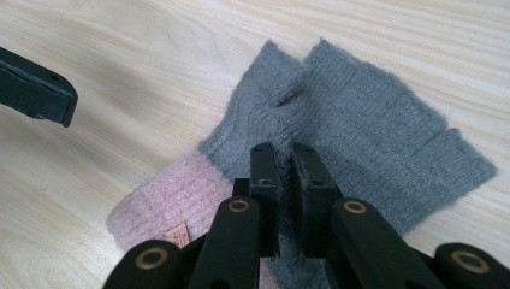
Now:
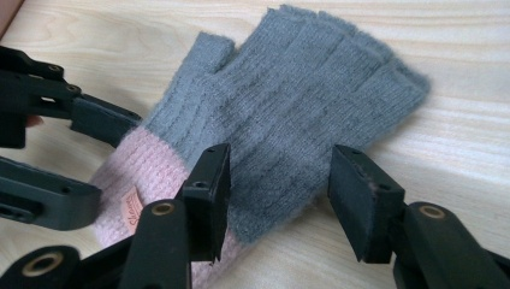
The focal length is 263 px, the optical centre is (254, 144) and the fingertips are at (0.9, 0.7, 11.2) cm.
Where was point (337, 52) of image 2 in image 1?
[396, 108]
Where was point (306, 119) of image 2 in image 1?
[358, 182]
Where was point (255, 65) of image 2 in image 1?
[306, 109]
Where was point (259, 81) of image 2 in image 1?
[309, 130]
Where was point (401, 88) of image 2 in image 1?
[467, 159]
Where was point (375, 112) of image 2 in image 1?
[436, 182]
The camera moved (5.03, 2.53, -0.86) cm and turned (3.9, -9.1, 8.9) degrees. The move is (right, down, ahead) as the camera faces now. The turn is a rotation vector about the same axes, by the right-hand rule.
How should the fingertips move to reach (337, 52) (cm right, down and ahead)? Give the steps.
In image 1: (396, 108)
Lens distortion: small
Without the rotation = (396, 108) rotated by (-3.9, 9.1, -8.9) degrees = (447, 96)
Parallax in x = 447 - 337 = 110 px
Pixels from centre = 447 - 254 = 193 px
Depth = (focal length * move right - pixels from centre * move ahead) / parallax = (263 * 5.03 - 193 * (-0.86)) / 110 = (1322.89 - (-165.98)) / 110 = 1488.87 / 110 = 13.5 cm
Right of the camera = (x - centre x) * depth / focal length = (337 - 254) * 13.5 / 263 = 4.3 cm
Down from the camera = (y - centre y) * depth / focal length = (52 - 144) * 13.5 / 263 = -4.7 cm
From the fingertips = (right, down, depth) - fingertips = (4.3, -4.7, 13.5) - (0.9, 0.7, 11.2) = (3.4, -5.4, 2.3) cm
If I closed now, would that point be between the fingertips? no
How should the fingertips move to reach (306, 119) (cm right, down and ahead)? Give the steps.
In image 1: (358, 182)
Lens distortion: small
Without the rotation = (358, 182) rotated by (-3.9, 9.1, -8.9) degrees = (418, 183)
Parallax in x = 418 - 306 = 112 px
Pixels from centre = 418 - 254 = 164 px
Depth = (focal length * move right - pixels from centre * move ahead) / parallax = (263 * 5.03 - 164 * (-0.86)) / 112 = (1322.89 - (-141.04)) / 112 = 1463.93 / 112 = 13.1 cm
Right of the camera = (x - centre x) * depth / focal length = (306 - 254) * 13.1 / 263 = 2.6 cm
Down from the camera = (y - centre y) * depth / focal length = (119 - 144) * 13.1 / 263 = -1.2 cm
From the fingertips = (right, down, depth) - fingertips = (2.6, -1.2, 13.1) - (0.9, 0.7, 11.2) = (1.7, -1.9, 1.9) cm
If I closed now, would that point be between the fingertips? no
